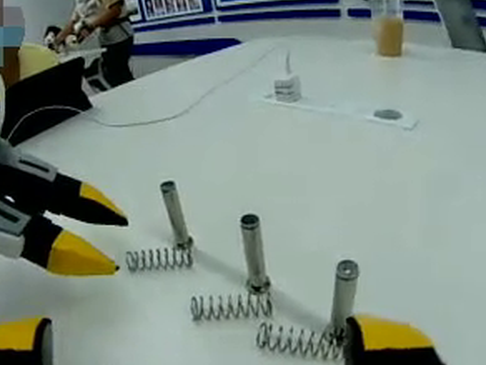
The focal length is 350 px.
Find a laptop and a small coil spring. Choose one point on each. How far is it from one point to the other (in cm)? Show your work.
Laptop: pixel (455, 4), depth ≈ 87.4 cm
Small coil spring: pixel (155, 257), depth ≈ 27.3 cm
Gap across the image ≈ 108.4 cm
Depth gap = 87.4 − 27.3 = 60.1 cm
Total distance = √(gap across the image² + depth gap²) = √(108.4² + 60.1²) = 123.9 cm
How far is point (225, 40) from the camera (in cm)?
302.5
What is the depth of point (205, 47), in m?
3.264
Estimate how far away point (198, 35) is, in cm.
326.3
